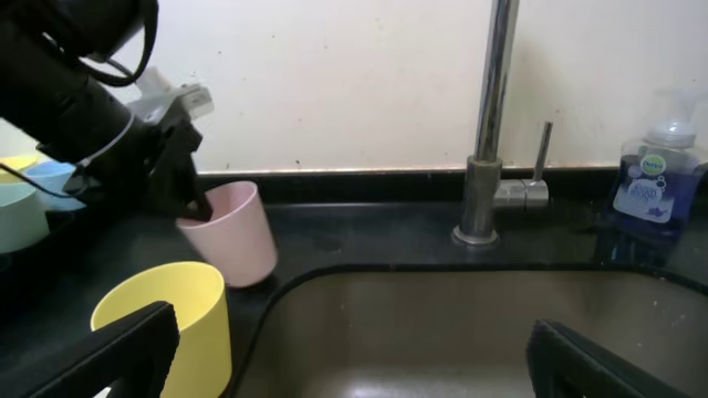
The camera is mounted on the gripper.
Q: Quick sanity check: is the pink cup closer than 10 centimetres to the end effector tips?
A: no
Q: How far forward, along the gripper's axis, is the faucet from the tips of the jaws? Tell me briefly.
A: 27 centimetres along the approach axis.
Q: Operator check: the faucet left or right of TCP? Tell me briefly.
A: From what I can see, right.
